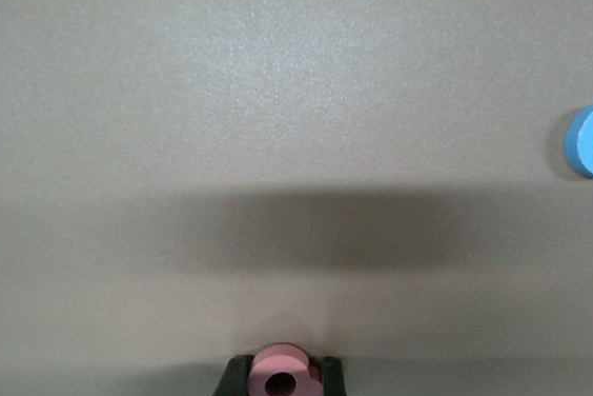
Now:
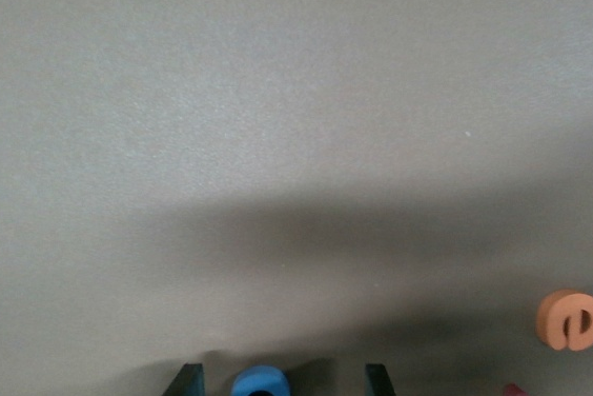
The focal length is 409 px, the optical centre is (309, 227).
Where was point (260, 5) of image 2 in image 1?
out of view
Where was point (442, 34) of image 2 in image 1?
out of view
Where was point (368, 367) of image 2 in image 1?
on the gripper
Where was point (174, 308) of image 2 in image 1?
[527, 0]
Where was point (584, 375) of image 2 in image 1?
out of view
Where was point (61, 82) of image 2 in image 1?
out of view
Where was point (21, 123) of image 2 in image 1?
out of view
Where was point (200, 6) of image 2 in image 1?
out of view
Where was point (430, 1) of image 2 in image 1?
out of view
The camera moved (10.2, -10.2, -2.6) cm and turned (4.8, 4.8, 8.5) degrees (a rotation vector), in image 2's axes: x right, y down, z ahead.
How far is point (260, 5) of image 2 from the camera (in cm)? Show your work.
Match in image 1: out of view, so can't triangulate
Depth ≈ 15.2 cm
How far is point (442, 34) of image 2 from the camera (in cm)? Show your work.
Match in image 1: out of view, so can't triangulate
Depth ≈ 15.8 cm
